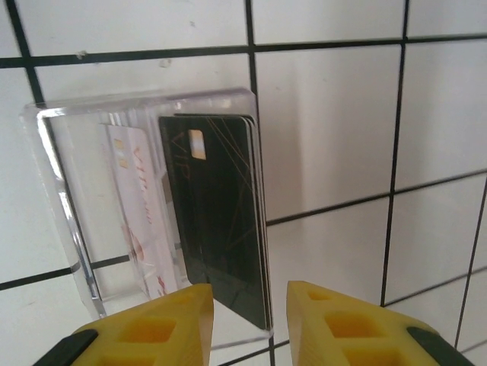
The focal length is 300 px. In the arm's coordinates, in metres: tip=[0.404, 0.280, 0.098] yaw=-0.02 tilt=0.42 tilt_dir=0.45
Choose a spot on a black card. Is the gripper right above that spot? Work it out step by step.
Black card: at (217, 206)
Spot straight below the gripper: (218, 250)
Offset right in the picture ≈ 0.000 m
Offset up in the picture ≈ 0.019 m
Picture right, in the arm's axes = (cos(yaw), sin(yaw)) = (cos(-0.02), sin(-0.02)) = (1.000, -0.020)
Picture up, in the arm's axes = (-sin(yaw), cos(yaw)) = (0.020, 1.000)
Move = offset right × picture right + offset up × picture up = 0.000 × (1.000, -0.020) + 0.019 × (0.020, 1.000) = (0.000, 0.019) m
New position = tip + move = (0.404, 0.280) + (0.000, 0.019) = (0.404, 0.299) m
Length of the move = √(0.000² + 0.019²) = 0.019 m
Lined up (within 0.02 m)? 0.019 < 0.02, so yes
